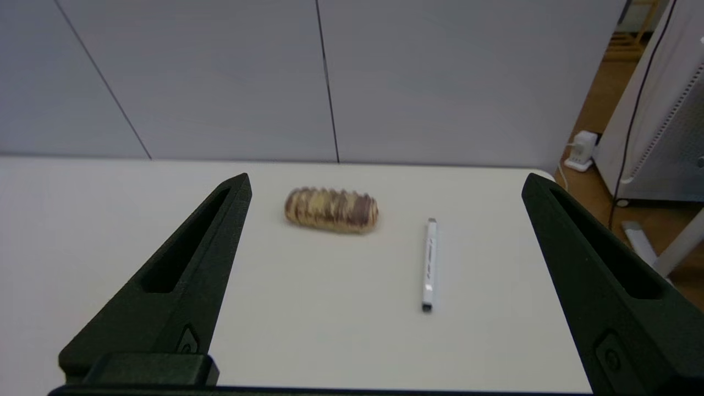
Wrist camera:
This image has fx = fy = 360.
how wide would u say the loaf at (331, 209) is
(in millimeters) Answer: 69 millimeters.
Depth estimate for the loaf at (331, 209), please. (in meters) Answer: 0.561 meters.
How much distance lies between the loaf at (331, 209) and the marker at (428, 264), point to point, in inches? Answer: 6.7 inches.
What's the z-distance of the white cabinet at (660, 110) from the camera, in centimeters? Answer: 127.4 centimeters.
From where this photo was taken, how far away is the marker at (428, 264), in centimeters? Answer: 52.1 centimeters.
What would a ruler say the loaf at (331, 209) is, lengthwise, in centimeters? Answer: 15.2 centimeters.
